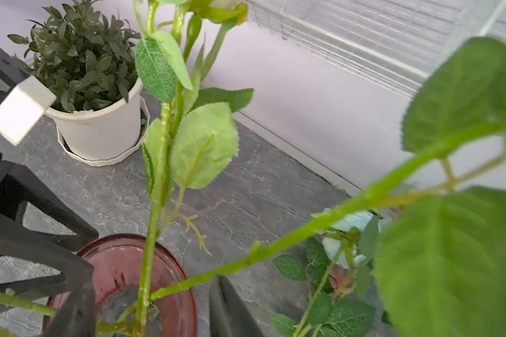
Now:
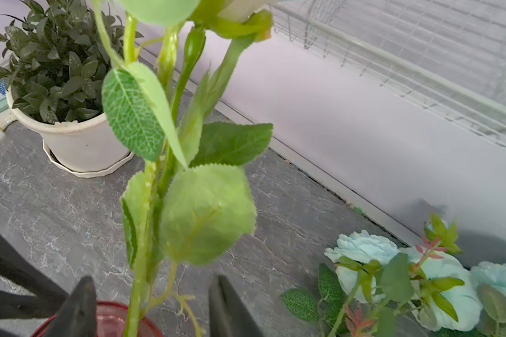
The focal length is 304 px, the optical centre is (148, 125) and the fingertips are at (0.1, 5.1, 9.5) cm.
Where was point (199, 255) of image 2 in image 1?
[200, 181]
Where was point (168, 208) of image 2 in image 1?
[177, 143]
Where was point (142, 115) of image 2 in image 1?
[161, 70]
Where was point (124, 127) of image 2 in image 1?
[149, 78]
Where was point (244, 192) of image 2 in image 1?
[230, 121]
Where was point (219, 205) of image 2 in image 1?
[213, 133]
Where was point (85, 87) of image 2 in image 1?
[99, 81]
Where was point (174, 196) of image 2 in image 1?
[181, 133]
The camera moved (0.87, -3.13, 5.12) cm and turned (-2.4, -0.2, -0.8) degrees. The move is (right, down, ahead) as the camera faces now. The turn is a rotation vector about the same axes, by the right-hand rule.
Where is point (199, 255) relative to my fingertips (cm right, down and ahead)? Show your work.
In image 1: (200, 181)
Lens distortion: small
Corrected for the turn = (200, 181) rotated by (2.4, 0.2, 0.8) degrees = (200, 169)
Shift in y = 169 - 255 = -86 px
Pixels from centre = 169 - 125 = 44 px
Depth = (focal length × move down - pixels from centre × move ahead) / shift = (304 × (-3.13) - 44 × 5.12) / (-86) = (-951.52 - 225.28) / (-86) = -1176.8 / (-86) = 13.7 cm
Right of the camera ≈ 2.3 cm
Down from the camera ≈ 5.5 cm
From the fingertips = (right, down, depth) - fingertips = (2.3, 5.5, 13.7) - (0.1, 5.1, 9.5) = (2.2, 0.4, 4.2) cm
Would the fingertips close on that exact spot? no
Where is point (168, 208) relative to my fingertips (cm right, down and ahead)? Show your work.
In image 1: (177, 143)
Lens distortion: small
Corrected for the turn = (177, 143) rotated by (2.4, 0.2, 0.8) degrees = (178, 131)
Shift in y = 131 - 208 = -77 px
Pixels from centre = 131 - 125 = 6 px
Depth = (focal length × move down - pixels from centre × move ahead) / shift = (304 × (-3.13) - 6 × 5.12) / (-77) = (-951.52 - 30.72) / (-77) = -982.24 / (-77) = 12.8 cm
Right of the camera ≈ 0.8 cm
Down from the camera ≈ 3.3 cm
From the fingertips = (right, down, depth) - fingertips = (0.8, 3.3, 12.8) - (0.1, 5.1, 9.5) = (0.7, -1.8, 3.3) cm
Would the fingertips close on that exact spot? no
